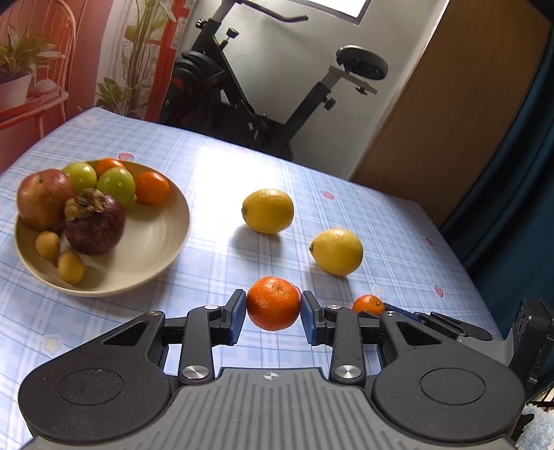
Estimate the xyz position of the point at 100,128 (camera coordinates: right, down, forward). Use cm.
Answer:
(-30.8, -19.0, 36.2)

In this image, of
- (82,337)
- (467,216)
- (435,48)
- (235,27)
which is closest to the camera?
(82,337)

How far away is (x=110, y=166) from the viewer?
24.7 centimetres

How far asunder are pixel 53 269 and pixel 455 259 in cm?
70.1

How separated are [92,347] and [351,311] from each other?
96mm

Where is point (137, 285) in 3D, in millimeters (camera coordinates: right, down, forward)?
(-105, 40, 180)

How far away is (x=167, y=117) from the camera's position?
1.086 m

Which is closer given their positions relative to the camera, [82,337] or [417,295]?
[82,337]

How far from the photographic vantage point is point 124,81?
0.702 metres

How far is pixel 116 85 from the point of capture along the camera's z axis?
26.68 inches

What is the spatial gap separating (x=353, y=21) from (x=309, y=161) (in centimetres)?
78.0

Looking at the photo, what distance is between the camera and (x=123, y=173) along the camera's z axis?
23.1 centimetres

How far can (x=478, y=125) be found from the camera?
474 millimetres

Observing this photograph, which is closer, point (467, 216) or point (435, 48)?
point (435, 48)

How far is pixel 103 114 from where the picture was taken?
0.408 meters

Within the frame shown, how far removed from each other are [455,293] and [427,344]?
442 millimetres

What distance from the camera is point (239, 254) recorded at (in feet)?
0.920

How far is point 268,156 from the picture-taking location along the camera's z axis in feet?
1.620

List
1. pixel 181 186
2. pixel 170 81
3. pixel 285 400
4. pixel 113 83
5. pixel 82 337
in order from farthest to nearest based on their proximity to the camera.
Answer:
pixel 170 81 > pixel 113 83 > pixel 181 186 > pixel 82 337 > pixel 285 400

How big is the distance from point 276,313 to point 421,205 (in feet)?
2.261

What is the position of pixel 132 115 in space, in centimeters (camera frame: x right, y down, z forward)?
(-55.4, -47.2, 83.9)

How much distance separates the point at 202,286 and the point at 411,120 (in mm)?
627
